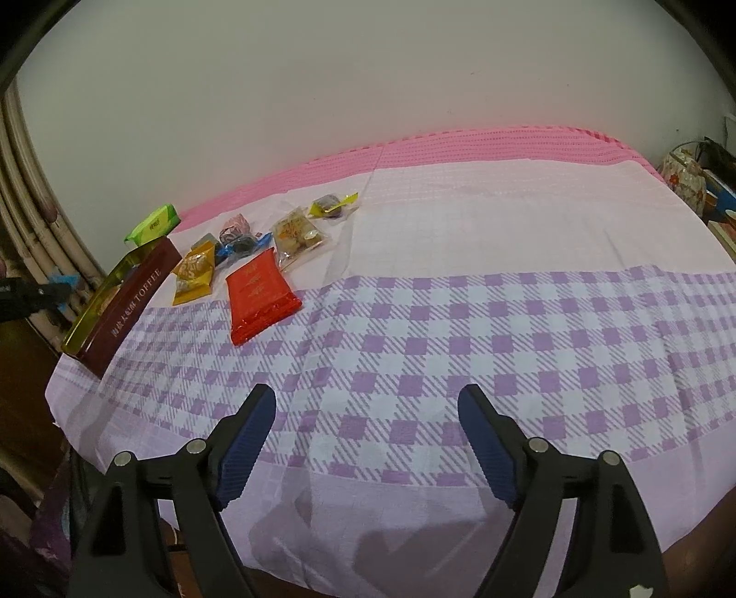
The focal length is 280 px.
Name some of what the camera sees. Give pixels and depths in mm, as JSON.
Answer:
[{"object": "tin", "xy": [124, 299], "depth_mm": 274}, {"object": "table", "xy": [460, 322], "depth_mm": 166}]

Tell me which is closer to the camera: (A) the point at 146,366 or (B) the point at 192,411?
(B) the point at 192,411

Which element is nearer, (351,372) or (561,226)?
(351,372)

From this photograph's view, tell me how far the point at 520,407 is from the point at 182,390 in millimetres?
233

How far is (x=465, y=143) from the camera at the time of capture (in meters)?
0.381

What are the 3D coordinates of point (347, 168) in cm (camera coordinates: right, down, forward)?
(-3.2, -23.3, 41.8)

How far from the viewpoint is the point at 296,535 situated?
4.03 inches

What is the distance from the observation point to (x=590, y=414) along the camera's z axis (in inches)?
4.09

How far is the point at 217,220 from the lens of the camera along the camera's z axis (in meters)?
0.438

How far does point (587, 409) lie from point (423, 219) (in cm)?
20.9

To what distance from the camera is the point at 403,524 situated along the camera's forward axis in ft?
0.323

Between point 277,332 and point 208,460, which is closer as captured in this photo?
point 208,460

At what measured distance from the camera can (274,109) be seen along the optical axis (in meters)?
0.430

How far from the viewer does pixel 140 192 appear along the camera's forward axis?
565mm

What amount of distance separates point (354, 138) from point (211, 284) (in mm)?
389

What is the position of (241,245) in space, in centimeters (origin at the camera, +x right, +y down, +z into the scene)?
(-14.3, -7.6, 29.5)

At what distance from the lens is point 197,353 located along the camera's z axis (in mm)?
211

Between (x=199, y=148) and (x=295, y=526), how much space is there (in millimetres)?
707
